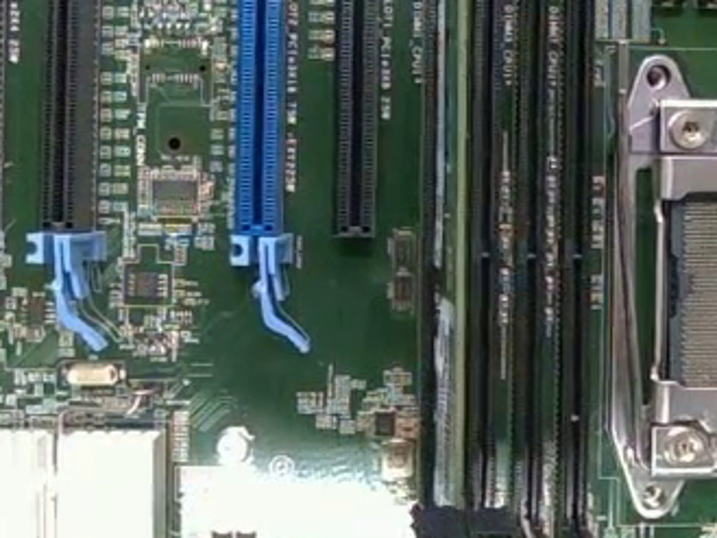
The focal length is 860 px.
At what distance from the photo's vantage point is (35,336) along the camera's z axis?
0.193m

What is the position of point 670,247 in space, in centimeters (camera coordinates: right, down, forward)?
(6.9, -0.5, 18.6)

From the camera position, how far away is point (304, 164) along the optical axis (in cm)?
18.9

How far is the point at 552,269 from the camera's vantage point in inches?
7.41

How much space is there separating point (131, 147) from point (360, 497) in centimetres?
9.2

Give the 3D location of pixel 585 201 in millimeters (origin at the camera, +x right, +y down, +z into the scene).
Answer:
(50, -15, 187)

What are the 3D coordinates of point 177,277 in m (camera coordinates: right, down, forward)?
(-0.039, 0.002, 0.192)

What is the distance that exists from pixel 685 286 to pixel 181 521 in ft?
0.401

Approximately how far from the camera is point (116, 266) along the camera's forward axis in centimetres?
19.2

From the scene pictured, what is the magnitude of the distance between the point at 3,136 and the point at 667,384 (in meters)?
0.155

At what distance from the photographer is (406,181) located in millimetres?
189

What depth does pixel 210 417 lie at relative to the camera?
7.59 inches

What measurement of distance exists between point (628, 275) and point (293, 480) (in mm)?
87

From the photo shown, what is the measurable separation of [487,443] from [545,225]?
0.163ft

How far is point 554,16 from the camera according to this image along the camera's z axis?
185 millimetres

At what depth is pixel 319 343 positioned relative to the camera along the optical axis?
0.629ft

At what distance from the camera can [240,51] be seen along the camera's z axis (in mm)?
183

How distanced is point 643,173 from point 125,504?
0.133 meters
